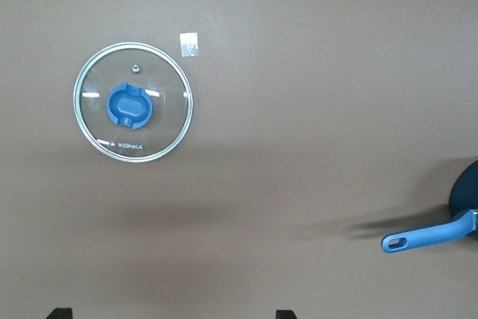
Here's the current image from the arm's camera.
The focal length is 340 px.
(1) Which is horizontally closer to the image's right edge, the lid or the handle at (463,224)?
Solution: the handle
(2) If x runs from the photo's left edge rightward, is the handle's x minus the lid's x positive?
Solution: yes
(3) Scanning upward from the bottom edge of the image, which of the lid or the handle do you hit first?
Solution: the handle
